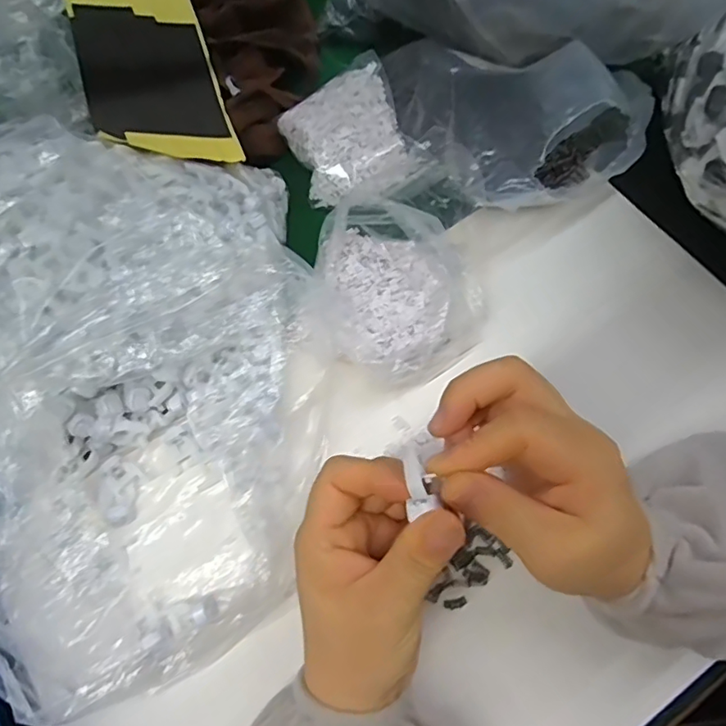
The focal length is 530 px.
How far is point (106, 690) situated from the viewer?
0.859 feet

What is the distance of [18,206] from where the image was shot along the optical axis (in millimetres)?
329

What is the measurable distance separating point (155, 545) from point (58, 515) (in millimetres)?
58

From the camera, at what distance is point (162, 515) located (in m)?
0.336

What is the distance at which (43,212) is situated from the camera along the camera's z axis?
1.090ft

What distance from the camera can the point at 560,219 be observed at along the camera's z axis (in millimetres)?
370

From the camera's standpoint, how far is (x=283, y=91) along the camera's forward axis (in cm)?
43.8

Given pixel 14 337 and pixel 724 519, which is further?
pixel 14 337

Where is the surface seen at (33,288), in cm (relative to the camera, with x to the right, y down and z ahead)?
(-20.7, -4.7, 32.9)

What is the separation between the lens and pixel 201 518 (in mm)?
332

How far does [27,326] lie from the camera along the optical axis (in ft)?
1.066

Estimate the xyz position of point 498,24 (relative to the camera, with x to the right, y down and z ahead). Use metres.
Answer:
(0.091, -0.228, 0.353)

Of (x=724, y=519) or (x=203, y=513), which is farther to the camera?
(x=203, y=513)

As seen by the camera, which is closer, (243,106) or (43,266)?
(43,266)

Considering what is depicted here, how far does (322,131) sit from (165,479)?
0.282 metres

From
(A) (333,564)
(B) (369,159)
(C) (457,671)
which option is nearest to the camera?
(A) (333,564)

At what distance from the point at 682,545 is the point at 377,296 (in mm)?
228

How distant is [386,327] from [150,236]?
0.160 meters

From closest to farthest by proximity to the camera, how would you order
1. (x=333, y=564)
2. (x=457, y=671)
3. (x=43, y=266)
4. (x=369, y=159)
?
(x=333, y=564) → (x=457, y=671) → (x=43, y=266) → (x=369, y=159)

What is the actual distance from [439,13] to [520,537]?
1.250 ft

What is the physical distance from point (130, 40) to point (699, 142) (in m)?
0.419

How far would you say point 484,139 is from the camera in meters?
0.341

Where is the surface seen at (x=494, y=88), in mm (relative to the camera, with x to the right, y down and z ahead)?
(86, -179, 344)
